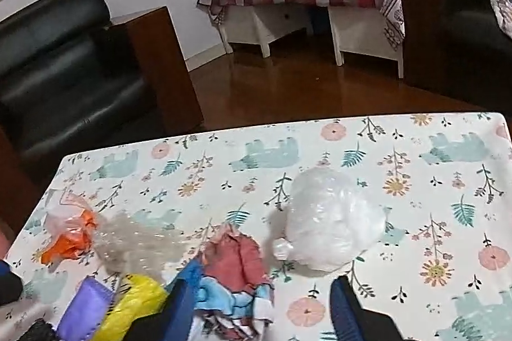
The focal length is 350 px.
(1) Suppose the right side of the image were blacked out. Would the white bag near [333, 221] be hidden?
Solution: yes
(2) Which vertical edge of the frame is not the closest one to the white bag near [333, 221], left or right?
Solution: left
